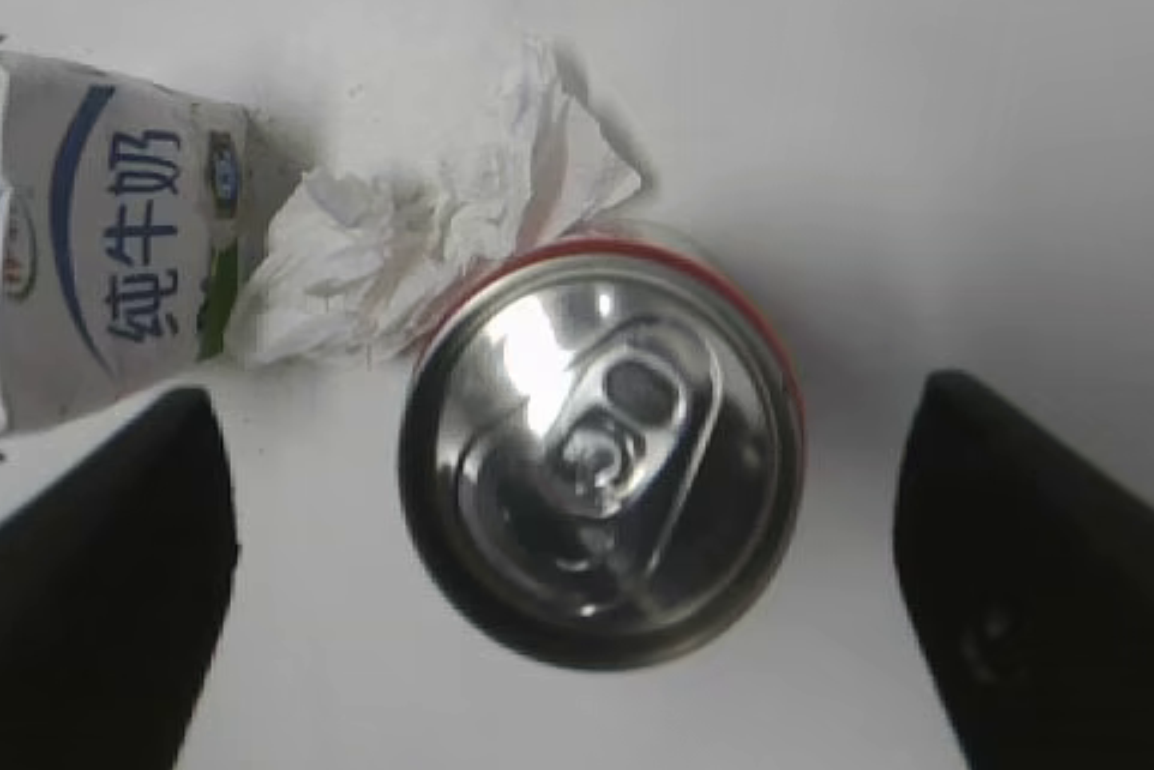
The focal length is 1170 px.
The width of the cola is 0.054m.
